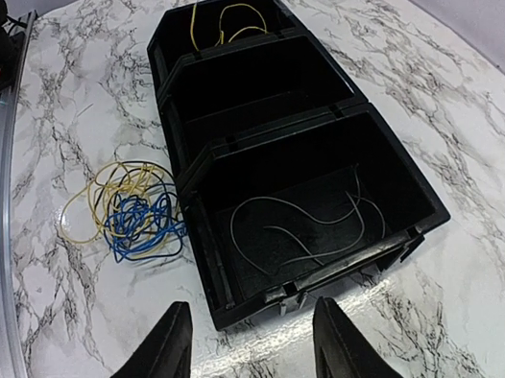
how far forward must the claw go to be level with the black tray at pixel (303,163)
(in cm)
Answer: 19.2
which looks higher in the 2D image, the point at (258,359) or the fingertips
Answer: the fingertips
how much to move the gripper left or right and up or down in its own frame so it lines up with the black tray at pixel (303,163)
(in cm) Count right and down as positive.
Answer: (4.7, 5.0)
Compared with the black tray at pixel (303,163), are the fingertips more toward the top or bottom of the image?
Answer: bottom
